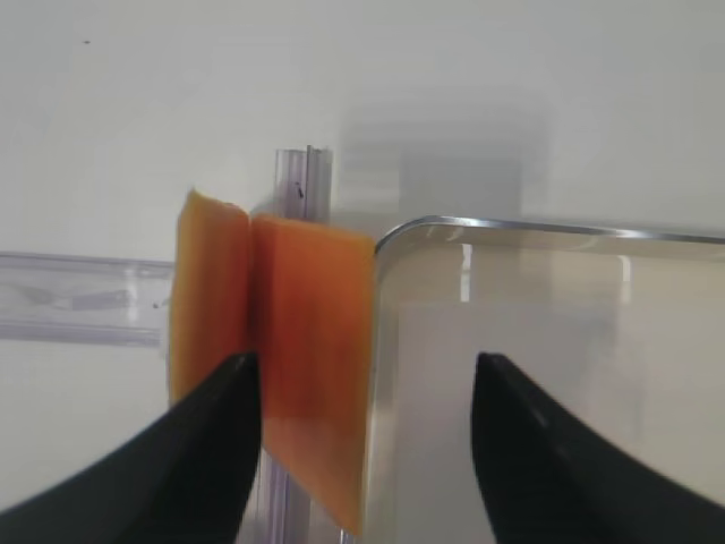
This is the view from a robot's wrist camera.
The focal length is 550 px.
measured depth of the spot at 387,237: 22.7 centimetres
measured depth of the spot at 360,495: 15.4 centimetres
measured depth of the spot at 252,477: 11.1 centimetres
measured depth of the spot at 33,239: 22.8 centimetres
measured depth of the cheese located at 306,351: 17.2 centimetres
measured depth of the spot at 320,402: 16.5 centimetres
